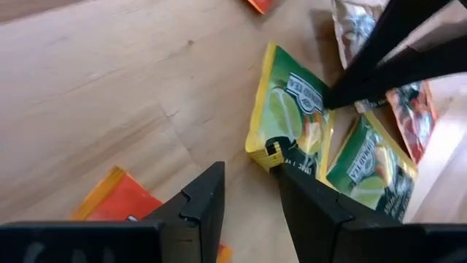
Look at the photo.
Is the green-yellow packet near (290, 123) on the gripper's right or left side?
right

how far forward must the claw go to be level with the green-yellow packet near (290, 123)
2.8 centimetres

